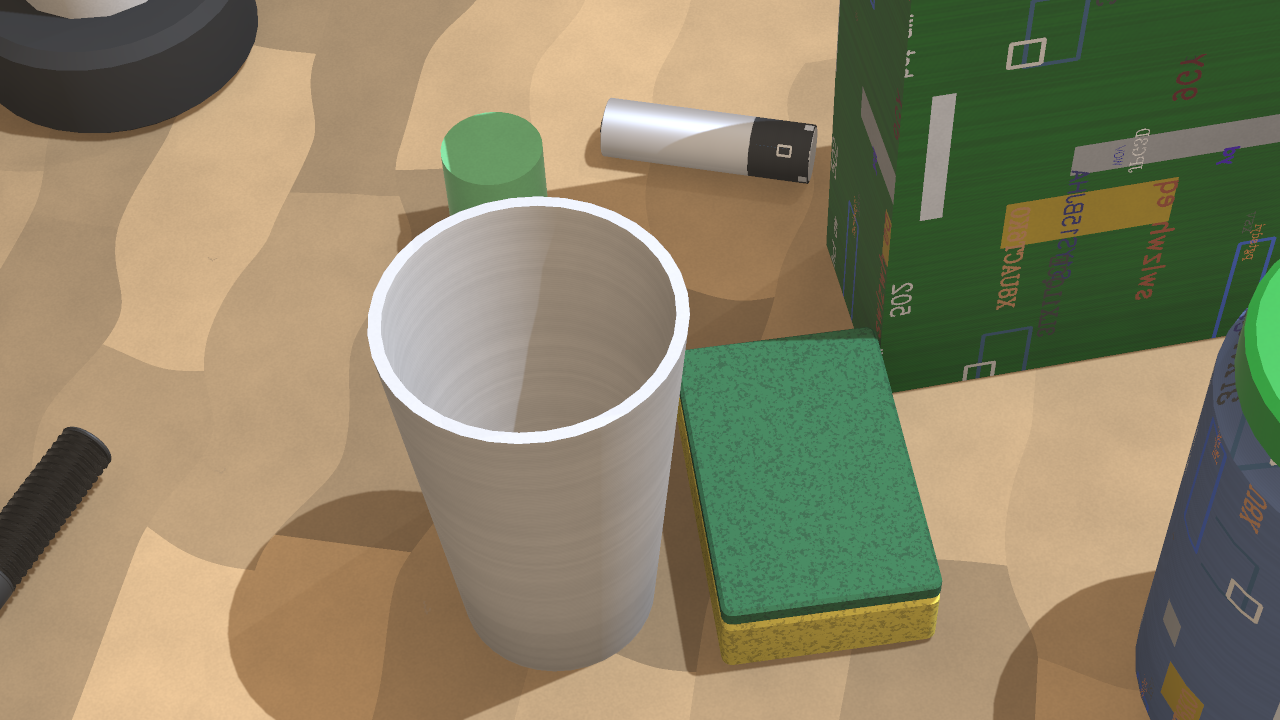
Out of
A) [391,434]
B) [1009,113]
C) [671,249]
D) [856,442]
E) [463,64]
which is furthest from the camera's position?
[463,64]

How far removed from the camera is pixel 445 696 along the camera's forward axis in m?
0.544

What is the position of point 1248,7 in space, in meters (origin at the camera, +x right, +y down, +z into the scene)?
(0.146, -0.085, 0.508)

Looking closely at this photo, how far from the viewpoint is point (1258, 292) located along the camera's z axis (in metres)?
0.445

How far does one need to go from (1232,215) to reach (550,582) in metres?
0.211

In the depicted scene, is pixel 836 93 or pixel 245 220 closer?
pixel 836 93

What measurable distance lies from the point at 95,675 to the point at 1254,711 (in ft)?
0.952

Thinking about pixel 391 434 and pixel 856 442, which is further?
pixel 391 434

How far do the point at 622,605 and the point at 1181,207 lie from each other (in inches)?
7.17

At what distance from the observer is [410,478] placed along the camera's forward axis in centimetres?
58.8

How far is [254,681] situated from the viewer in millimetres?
549

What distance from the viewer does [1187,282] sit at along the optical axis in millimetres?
587

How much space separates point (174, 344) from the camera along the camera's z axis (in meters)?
0.621

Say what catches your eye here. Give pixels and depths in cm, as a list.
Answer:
- bolt [47,502]: 56.5 cm
- battery [708,140]: 64.5 cm

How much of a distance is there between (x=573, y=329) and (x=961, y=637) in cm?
13.1

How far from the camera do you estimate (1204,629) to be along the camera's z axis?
1.575 ft

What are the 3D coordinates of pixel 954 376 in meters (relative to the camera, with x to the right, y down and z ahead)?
(0.089, 0.005, 0.600)

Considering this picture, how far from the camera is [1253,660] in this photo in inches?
18.48
